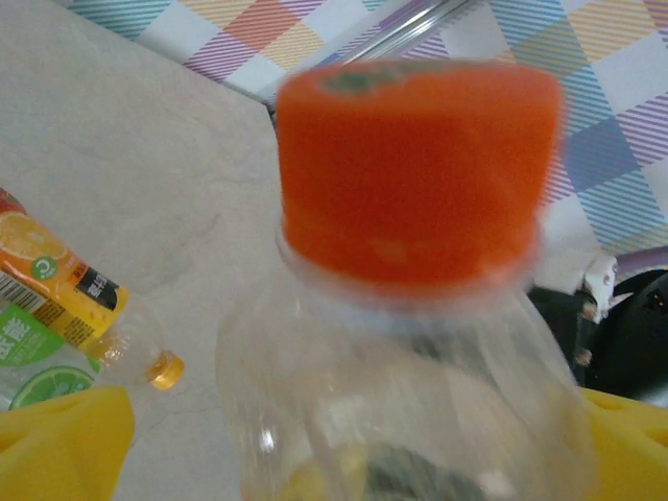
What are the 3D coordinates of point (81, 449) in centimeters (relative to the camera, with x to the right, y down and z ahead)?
(-4.7, 3.8, 7.7)

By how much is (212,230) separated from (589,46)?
62.0 centimetres

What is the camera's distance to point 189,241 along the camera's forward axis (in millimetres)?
487

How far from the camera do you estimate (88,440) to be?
7.9cm

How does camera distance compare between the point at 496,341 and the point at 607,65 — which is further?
the point at 607,65

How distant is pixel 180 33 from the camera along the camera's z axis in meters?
0.56

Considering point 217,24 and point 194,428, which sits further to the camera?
point 217,24

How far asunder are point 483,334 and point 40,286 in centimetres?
28.2

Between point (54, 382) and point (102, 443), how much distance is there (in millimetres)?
220

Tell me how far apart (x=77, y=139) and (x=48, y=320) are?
0.21 metres

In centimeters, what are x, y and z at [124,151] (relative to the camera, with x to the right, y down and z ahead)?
(-22.7, -11.2, 45.4)

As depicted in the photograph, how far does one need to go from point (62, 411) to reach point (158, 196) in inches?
16.92

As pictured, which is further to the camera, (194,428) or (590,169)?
(590,169)

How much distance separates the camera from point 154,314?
409 mm

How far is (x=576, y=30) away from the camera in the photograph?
2.037 ft

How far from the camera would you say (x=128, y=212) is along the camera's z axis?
0.43m

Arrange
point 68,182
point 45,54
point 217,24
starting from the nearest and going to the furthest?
point 68,182 < point 45,54 < point 217,24

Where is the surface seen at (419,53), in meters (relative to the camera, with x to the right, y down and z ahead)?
(0.165, -0.359, 0.737)

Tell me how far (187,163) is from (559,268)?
1.611ft

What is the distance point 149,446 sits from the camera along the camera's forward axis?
0.35 m

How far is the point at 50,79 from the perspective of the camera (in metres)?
0.41

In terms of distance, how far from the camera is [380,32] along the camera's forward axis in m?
0.73

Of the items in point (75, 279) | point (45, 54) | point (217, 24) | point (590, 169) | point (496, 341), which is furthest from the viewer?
point (590, 169)
